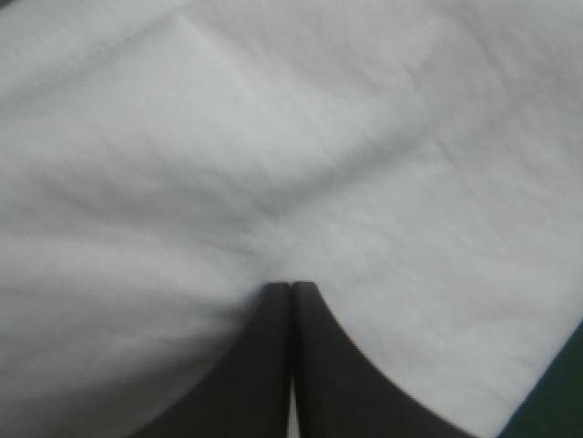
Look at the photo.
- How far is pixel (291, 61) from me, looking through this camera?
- 4.8 inches.
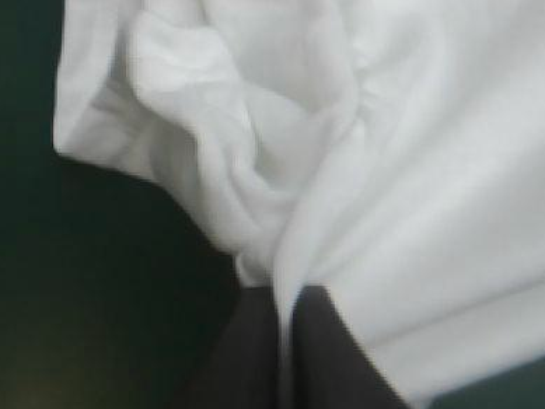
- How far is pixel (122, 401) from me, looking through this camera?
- 9.1 inches.
